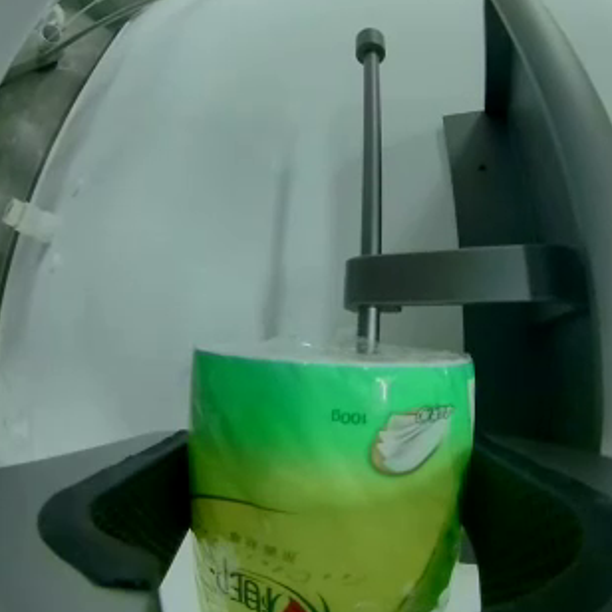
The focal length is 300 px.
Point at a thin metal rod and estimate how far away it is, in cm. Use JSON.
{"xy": [368, 183], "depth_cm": 11.4}
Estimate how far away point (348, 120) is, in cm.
22.4
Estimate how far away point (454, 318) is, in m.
0.16
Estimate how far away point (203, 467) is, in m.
0.06
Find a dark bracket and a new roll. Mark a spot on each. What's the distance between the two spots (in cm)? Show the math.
Dark bracket: at (461, 277), depth: about 8.4 cm
New roll: at (328, 519), depth: about 4.8 cm
Difference in the image plane: about 6.1 cm
Depth difference = 8.4 - 4.8 = 3.6 cm
Total distance = sqrt(difference in the image plane^2 + depth difference^2) = sqrt(6.1^2 + 3.6^2) = 7.1 cm
